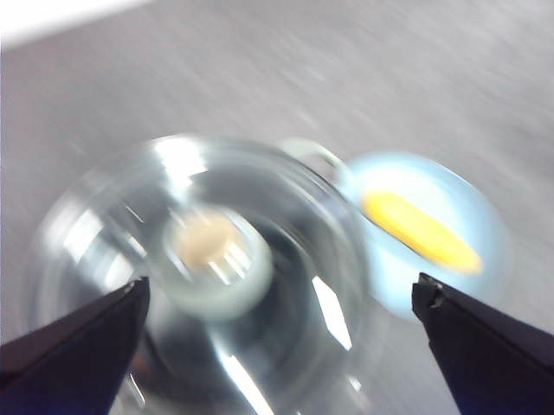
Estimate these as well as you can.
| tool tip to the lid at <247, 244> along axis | 10.5 cm. |
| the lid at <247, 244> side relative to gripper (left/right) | Left. |
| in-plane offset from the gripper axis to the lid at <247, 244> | Left: 2.3 cm, then down: 3.4 cm. |
